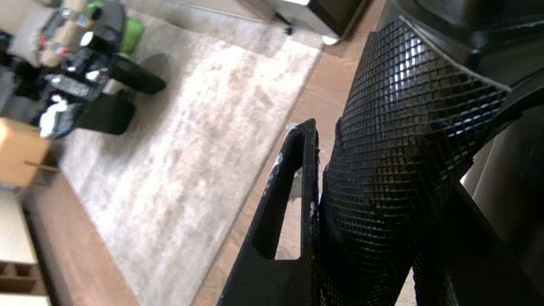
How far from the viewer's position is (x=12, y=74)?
4.439 m

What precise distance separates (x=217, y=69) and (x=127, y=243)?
113.3 centimetres

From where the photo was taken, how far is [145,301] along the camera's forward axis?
2.136 metres

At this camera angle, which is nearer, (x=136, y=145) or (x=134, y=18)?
(x=136, y=145)

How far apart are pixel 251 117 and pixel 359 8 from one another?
73.0cm

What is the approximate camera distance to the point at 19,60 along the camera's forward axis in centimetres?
428.7

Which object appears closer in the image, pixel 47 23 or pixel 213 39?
pixel 213 39

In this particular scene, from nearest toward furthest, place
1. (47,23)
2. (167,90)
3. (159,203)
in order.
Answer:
(159,203) → (167,90) → (47,23)

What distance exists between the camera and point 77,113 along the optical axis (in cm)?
246.5

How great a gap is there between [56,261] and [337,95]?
8.160 ft

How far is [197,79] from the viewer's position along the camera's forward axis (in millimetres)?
2511

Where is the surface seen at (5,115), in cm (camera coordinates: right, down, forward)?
(-272.1, -38.7, 448.9)

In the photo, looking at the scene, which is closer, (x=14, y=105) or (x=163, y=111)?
(x=163, y=111)

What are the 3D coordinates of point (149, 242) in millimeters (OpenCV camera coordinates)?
(-654, 484, 2278)

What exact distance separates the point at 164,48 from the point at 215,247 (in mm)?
1663

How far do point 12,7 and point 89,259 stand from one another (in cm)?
222.6

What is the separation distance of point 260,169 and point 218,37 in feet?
3.469

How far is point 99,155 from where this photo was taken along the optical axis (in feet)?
10.112

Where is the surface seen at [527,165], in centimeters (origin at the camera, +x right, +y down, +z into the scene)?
(6.2, 0.3, 9.0)

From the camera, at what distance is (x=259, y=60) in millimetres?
2138

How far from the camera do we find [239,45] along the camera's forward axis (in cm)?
232.2

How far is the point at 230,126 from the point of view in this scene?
6.954 feet

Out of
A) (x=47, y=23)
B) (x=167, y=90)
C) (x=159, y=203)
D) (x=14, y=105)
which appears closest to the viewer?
(x=159, y=203)
